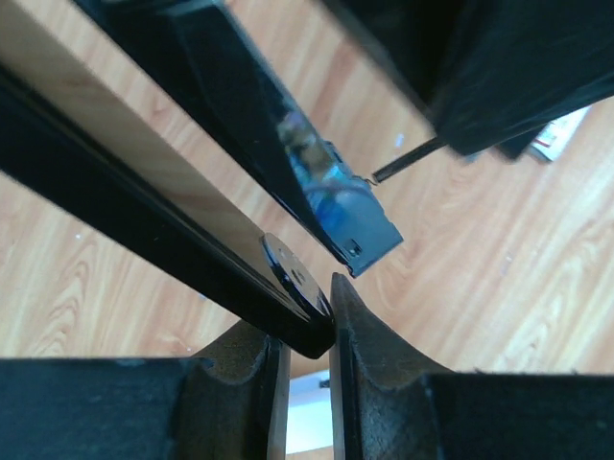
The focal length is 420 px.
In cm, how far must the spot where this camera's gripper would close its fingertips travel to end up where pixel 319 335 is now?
5.3

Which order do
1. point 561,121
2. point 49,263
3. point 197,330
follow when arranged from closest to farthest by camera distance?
point 561,121 → point 197,330 → point 49,263

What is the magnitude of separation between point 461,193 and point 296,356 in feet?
0.51

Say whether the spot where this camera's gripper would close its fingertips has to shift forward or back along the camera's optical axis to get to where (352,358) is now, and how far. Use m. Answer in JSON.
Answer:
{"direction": "back", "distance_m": 0.071}

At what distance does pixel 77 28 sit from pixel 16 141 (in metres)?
0.33

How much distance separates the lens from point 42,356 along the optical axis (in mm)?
324

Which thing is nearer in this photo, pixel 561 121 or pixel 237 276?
pixel 237 276

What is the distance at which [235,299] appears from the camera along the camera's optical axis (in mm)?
75

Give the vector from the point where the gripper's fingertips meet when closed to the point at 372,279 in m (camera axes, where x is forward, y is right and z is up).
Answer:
(0.122, 0.041, -0.013)

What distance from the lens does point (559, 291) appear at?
0.25 metres

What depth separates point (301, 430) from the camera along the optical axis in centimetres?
23.3

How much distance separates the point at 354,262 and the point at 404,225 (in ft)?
0.55

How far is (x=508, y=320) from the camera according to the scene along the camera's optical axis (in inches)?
10.04

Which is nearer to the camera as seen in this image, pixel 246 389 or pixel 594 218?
pixel 246 389

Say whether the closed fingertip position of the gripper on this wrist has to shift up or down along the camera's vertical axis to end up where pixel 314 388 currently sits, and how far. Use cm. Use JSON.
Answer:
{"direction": "down", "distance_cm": 8.5}

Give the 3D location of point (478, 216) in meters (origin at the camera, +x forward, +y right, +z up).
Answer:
(0.256, 0.107, 0.009)

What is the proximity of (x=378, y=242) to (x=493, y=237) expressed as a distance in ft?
0.60

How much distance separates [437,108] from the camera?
0.08 metres

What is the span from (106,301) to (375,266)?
0.657 feet

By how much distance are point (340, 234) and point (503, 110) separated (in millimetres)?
42

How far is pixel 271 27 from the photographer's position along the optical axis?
276 millimetres

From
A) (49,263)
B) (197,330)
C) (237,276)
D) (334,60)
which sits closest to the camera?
(237,276)

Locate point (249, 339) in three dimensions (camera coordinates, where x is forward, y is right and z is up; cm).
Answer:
(8.7, -1.2, -2.3)

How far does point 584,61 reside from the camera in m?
0.06

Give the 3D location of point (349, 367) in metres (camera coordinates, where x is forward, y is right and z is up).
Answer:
(0.076, 0.008, -0.025)

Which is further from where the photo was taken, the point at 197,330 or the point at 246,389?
the point at 197,330

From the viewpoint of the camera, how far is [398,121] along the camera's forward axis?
263 mm
